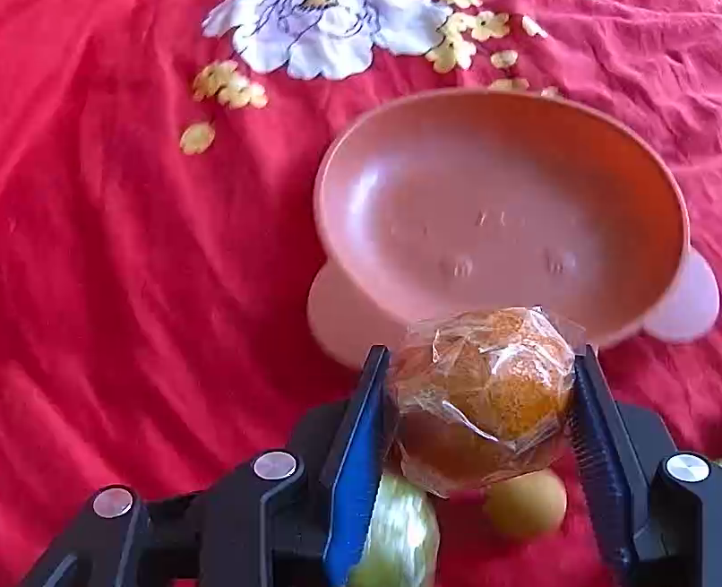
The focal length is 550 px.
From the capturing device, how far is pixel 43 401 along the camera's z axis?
19.1 cm

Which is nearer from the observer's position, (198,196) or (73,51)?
(198,196)

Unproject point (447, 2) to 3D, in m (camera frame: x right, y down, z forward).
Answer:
(0.048, -0.179, 0.304)

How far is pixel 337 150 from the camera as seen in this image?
0.22 m

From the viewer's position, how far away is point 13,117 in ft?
0.80

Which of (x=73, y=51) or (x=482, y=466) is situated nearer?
(x=482, y=466)

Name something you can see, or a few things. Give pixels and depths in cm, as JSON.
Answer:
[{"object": "green wrapped fruit", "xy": [393, 545], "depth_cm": 15.0}, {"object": "pink bowl", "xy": [497, 159], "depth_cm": 24.3}, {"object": "small brown fruit", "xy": [524, 502], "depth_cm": 16.5}, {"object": "red bedspread", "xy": [30, 195], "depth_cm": 23.5}]

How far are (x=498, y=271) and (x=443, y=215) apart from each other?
3.4 centimetres

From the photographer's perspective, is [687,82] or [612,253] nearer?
[612,253]

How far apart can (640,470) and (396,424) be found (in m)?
0.05

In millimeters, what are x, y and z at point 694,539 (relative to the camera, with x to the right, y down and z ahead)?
(43, 35, 60)

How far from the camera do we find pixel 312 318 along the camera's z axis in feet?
0.62

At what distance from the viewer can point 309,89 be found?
265 mm

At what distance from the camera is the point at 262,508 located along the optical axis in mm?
75

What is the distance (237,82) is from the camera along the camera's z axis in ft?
0.85

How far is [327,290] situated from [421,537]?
0.09 meters

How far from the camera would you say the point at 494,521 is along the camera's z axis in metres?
0.17
